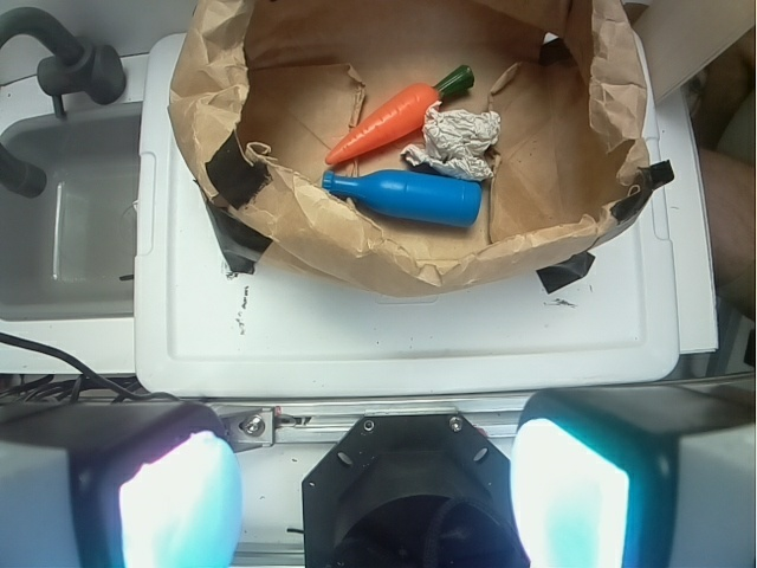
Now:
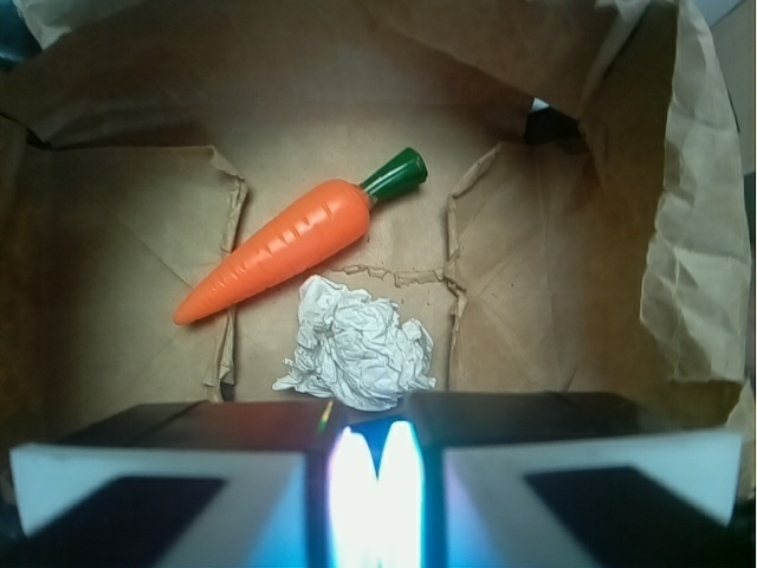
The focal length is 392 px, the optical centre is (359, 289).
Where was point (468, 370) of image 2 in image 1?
[502, 200]
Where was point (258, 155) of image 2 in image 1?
[370, 74]
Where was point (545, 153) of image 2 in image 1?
[552, 70]
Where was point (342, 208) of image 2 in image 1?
[424, 97]
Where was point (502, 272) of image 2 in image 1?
[524, 146]
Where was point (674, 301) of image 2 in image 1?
[604, 109]
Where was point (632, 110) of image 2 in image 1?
[585, 25]
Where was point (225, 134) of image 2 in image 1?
[350, 62]
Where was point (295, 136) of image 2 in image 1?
[392, 63]
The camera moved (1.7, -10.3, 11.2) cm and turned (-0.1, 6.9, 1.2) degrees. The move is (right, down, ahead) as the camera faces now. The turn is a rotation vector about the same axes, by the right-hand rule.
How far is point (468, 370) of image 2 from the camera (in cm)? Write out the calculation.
Same point in image 1: (502, 200)
Lens distortion: small
Without the rotation = (502, 200) rotated by (0.1, -6.9, -1.2) degrees = (449, 200)
Shift in y = 200 − 370 = -170 px
Pixels from centre = 200 − 289 = -89 px
Depth = (focal length × move down − pixels from centre × move ahead) ÷ shift = (392 × (-10.3) − (-89) × 11.2) ÷ (-170) = (-4037.6 − (-996.8)) ÷ (-170) = -3040.8 ÷ (-170) = 17.9 cm
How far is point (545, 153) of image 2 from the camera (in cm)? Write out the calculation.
Same point in image 1: (552, 70)
Lens distortion: too large to triangulate
Estimated depth ≈ 18.6 cm
